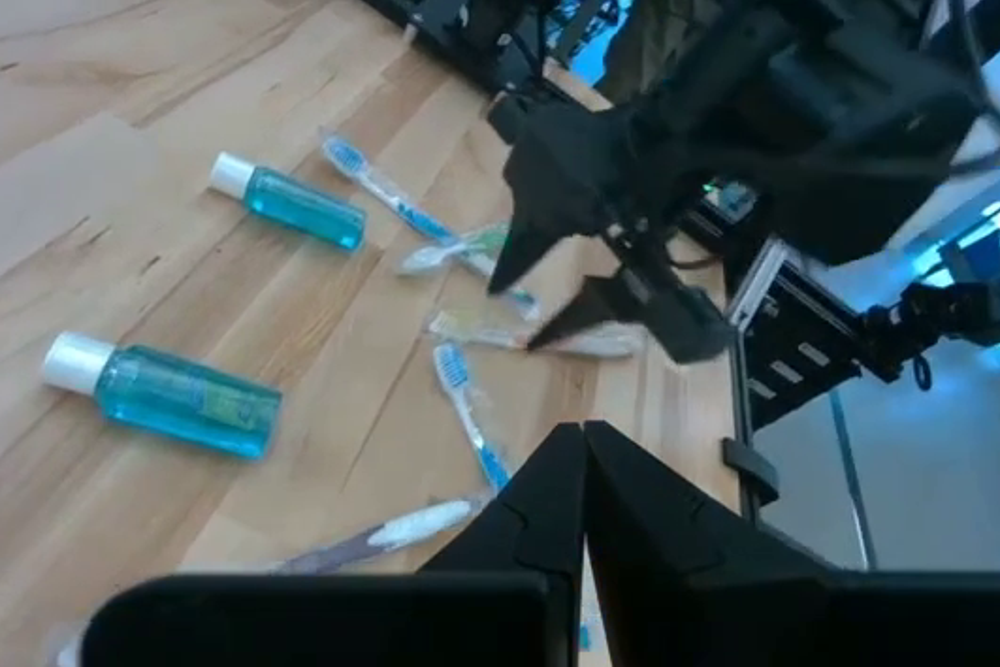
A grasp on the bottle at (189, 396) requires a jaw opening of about 3.3 centimeters.
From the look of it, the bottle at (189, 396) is 26.1 centimeters from the camera.
